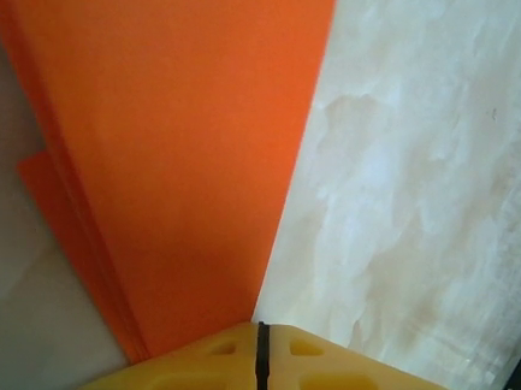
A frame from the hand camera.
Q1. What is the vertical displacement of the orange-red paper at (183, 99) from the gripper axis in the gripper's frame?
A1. In the wrist camera image, the vertical offset of the orange-red paper at (183, 99) from the gripper's pointing line is 2.1 inches up.

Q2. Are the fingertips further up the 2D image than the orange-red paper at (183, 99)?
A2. No.

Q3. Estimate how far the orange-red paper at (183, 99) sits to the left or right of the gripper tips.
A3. For the fingers to line up with the orange-red paper at (183, 99), the hand should shift 0.4 inches to the left.

